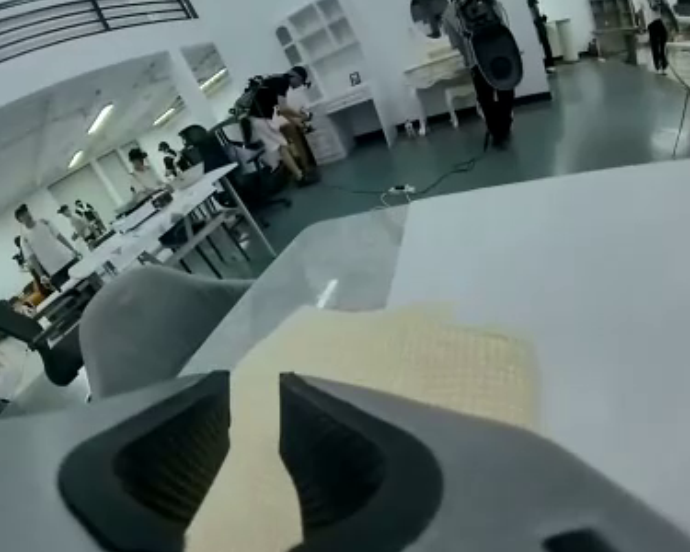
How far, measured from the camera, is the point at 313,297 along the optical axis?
36.6 centimetres

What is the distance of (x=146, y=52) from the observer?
7.138ft

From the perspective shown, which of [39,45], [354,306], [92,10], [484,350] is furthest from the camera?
[92,10]

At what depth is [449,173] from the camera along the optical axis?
2.154 metres

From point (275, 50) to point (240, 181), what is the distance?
2238 mm

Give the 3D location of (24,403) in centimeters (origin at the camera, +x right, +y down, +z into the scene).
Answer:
(-302.0, 150.7, 151.6)

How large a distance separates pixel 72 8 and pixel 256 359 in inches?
176.79

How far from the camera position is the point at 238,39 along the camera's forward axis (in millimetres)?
2918

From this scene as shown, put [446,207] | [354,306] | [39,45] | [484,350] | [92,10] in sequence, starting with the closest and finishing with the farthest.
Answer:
[484,350] < [354,306] < [446,207] < [39,45] < [92,10]

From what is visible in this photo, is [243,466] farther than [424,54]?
No

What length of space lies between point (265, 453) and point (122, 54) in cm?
406.1

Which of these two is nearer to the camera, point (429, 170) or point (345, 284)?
point (345, 284)

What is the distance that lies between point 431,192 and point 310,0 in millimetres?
2740

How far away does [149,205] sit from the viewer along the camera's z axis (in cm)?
125.9

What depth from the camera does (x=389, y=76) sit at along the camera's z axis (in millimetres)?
2949

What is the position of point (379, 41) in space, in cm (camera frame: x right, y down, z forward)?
(59.2, -266.6, 267.5)

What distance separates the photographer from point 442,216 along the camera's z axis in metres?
0.407

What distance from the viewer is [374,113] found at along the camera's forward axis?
3.425m

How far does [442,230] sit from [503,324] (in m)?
0.165

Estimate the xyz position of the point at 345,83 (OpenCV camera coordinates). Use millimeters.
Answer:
(132, -2430, 3134)

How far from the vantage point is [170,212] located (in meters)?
1.215

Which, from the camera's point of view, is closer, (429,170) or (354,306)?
(354,306)

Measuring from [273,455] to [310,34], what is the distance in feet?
12.897
